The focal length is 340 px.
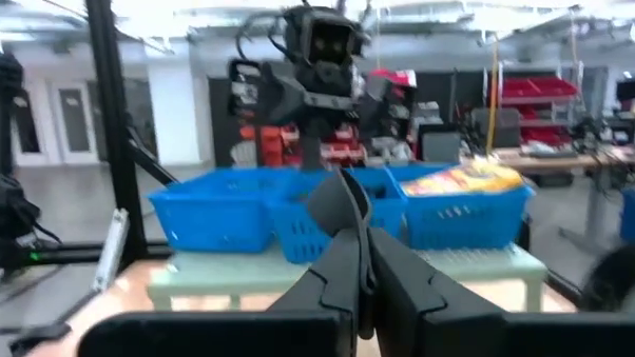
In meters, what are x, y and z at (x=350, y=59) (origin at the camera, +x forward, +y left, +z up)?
(0.347, -0.035, 0.122)

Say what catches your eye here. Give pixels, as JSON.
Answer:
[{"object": "tray", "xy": [304, 218]}]

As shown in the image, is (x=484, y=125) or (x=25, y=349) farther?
(x=484, y=125)

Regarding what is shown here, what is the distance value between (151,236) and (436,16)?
4496 millimetres

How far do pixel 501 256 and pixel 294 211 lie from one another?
0.18 m

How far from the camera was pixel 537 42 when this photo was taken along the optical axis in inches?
168.15

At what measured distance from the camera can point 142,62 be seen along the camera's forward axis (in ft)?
14.90

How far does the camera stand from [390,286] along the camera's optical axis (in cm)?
7.3

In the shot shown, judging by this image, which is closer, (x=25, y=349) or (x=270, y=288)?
(x=270, y=288)

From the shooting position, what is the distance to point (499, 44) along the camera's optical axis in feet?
14.25

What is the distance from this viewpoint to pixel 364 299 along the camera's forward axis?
8.3 centimetres

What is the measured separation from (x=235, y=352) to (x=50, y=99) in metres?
5.82

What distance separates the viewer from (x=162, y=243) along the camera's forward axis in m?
0.72

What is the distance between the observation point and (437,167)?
404 millimetres

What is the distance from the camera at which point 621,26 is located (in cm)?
398.3

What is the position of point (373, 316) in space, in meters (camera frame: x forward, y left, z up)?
(0.088, -0.015, -0.036)

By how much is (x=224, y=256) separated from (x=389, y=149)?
1956 mm

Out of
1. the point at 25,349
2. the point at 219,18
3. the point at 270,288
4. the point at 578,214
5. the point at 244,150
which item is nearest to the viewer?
the point at 270,288
